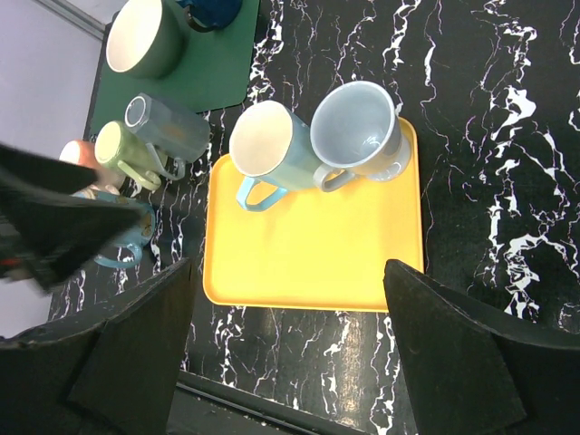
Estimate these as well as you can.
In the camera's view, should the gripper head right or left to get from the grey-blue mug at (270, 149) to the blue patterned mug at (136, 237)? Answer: left
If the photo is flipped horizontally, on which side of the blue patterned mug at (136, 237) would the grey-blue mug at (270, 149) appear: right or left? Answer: left
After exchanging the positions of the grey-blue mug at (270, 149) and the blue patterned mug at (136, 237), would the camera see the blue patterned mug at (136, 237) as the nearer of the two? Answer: yes
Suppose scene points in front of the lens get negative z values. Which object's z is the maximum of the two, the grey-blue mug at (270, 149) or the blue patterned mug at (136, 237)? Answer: the grey-blue mug
